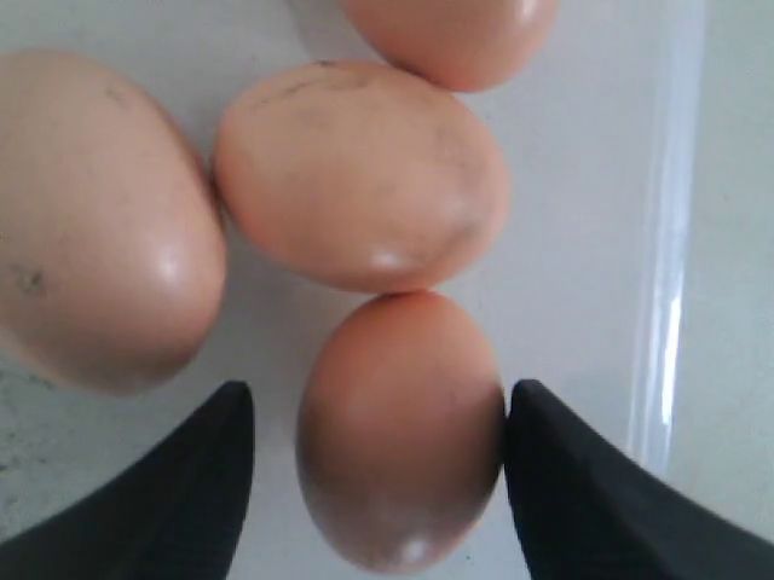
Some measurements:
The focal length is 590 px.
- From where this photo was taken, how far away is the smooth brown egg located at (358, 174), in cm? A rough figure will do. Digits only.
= 9
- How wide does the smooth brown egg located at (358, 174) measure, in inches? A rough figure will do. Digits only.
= 2
